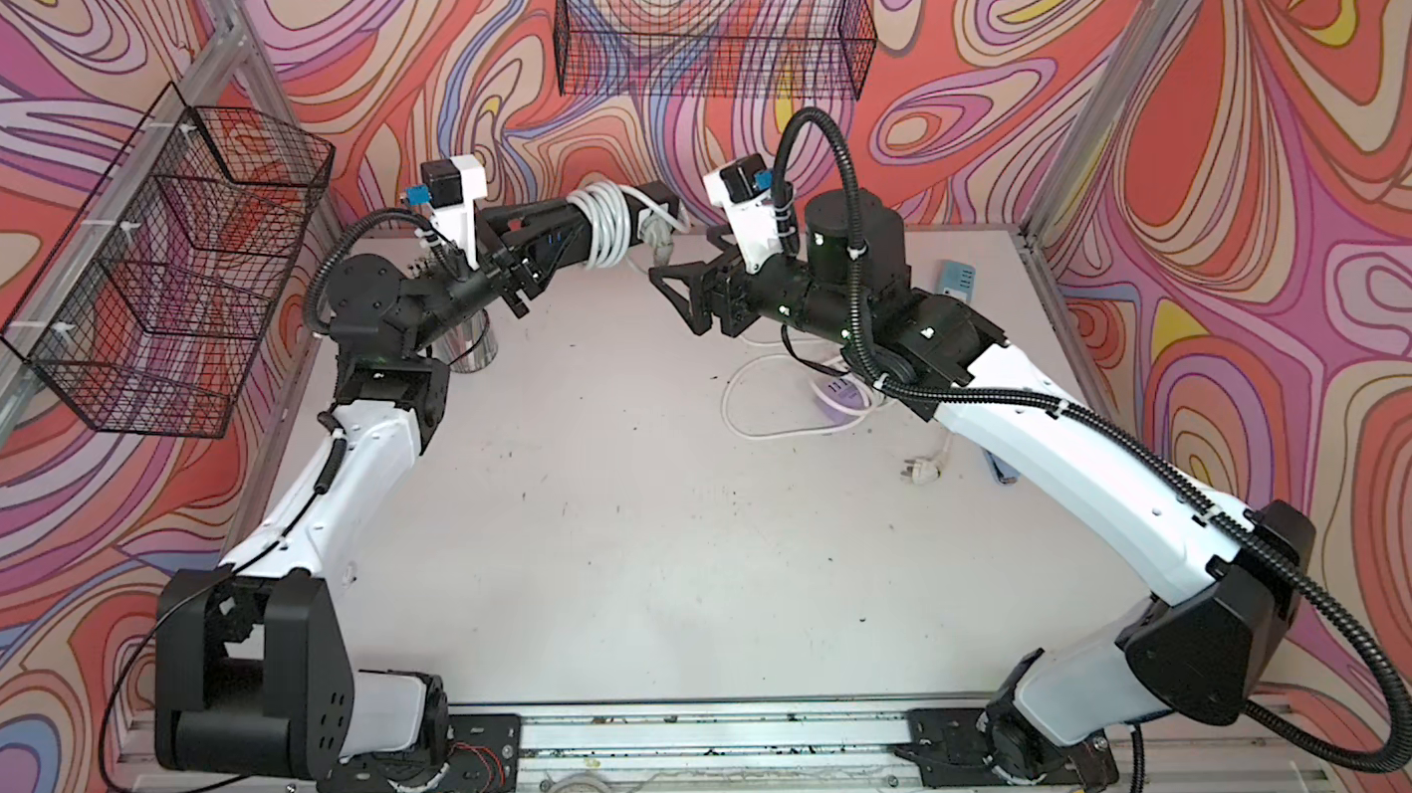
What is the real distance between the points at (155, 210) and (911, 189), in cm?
105.3
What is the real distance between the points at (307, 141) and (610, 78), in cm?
41.6
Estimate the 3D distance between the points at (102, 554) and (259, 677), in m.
0.441
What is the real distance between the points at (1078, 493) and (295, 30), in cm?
103.4
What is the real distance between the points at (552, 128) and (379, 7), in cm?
28.4
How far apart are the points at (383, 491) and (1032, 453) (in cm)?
45.9
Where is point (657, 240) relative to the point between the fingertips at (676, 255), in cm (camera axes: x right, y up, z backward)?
-1.8, 1.5, -0.9
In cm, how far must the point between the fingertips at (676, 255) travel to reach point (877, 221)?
23.3
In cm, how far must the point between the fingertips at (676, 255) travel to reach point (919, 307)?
23.7
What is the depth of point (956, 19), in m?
0.991
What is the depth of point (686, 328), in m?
0.649
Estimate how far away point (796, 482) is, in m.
0.946
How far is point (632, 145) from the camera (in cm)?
114.3
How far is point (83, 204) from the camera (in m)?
0.669
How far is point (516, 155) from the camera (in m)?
1.147
